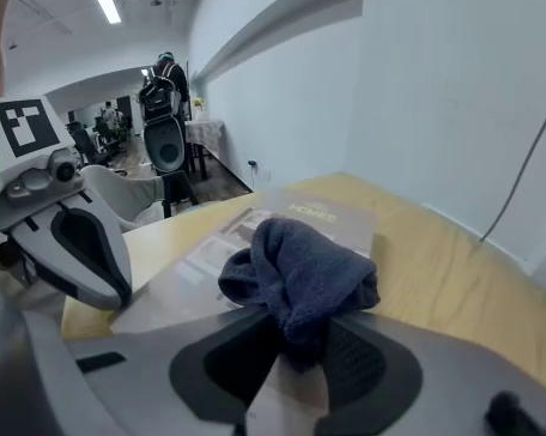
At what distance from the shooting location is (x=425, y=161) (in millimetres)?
374

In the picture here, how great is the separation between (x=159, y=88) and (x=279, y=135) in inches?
42.13

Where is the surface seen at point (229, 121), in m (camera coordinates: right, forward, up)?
(-0.540, 1.996, 1.136)

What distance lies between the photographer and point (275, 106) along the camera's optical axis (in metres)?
1.094

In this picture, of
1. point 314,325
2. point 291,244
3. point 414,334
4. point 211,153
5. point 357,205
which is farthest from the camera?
point 211,153

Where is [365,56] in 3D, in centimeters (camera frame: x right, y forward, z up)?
(27.7, 40.9, 51.6)

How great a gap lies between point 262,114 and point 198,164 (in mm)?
1774

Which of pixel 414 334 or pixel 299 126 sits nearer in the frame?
pixel 414 334

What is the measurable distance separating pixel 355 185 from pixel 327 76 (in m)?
0.628

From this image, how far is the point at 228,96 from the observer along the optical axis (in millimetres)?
1826

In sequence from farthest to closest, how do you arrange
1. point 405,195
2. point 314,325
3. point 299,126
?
point 299,126 → point 405,195 → point 314,325

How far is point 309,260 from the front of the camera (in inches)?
4.01

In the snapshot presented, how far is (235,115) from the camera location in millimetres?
1771

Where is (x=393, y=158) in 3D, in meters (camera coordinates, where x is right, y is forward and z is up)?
(0.362, 0.460, 0.183)

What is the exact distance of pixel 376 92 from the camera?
0.432 m

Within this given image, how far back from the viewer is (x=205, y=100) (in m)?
2.810

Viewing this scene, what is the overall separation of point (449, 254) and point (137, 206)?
101.2cm

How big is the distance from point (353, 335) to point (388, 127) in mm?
586

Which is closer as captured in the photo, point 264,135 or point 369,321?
point 369,321

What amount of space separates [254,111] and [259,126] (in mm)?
150

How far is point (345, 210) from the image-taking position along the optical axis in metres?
0.234

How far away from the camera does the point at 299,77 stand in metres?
0.817

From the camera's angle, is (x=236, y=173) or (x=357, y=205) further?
(x=236, y=173)
